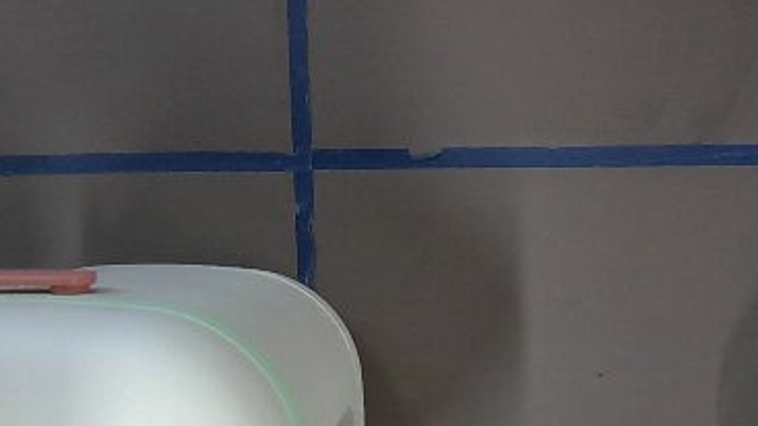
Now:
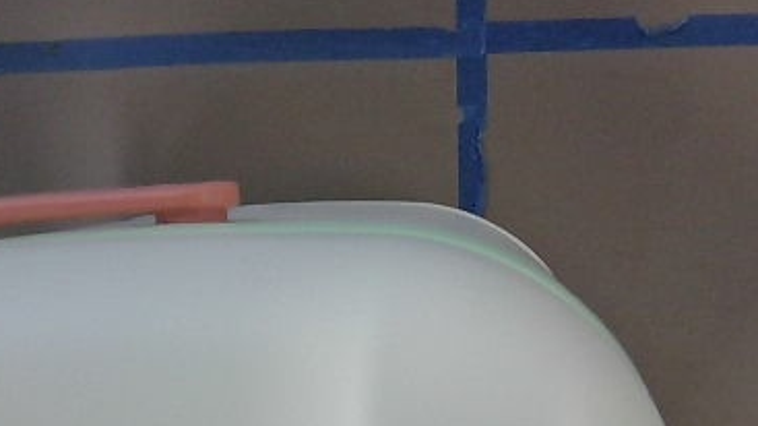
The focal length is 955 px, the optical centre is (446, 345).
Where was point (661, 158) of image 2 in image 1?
[427, 239]
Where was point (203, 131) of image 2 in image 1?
[134, 214]
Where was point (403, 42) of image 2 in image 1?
[259, 161]
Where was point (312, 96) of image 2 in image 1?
[202, 193]
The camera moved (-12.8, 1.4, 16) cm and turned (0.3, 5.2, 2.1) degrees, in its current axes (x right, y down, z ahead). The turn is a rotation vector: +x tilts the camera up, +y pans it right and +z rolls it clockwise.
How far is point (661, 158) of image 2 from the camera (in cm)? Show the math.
Same point in image 1: (427, 239)
Lens distortion: small
Without the rotation = (427, 239) rotated by (-0.3, -5.2, -2.1) degrees = (336, 246)
Disparity in x = 336 − 661 = -325 px
Pixels from centre = 336 − 446 = -110 px
Depth = (focal length × move right − pixels from centre × move ahead) ÷ disparity = (955 × (-12.8) − (-110) × 16) ÷ (-325) = (-12224 − (-1760)) ÷ (-325) = -10464 ÷ (-325) = 32.2 cm
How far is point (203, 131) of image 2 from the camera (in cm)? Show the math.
Same point in image 1: (134, 214)
Lens distortion: small
Without the rotation = (134, 214) rotated by (-0.3, -5.2, -2.1) degrees = (30, 228)
Disparity in x = 30 − 203 = -173 px
Pixels from centre = 30 − 446 = -416 px
Depth = (focal length × move right − pixels from centre × move ahead) ÷ disparity = (955 × (-12.8) − (-416) × 16) ÷ (-173) = (-12224 − (-6656)) ÷ (-173) = -5568 ÷ (-173) = 32.2 cm
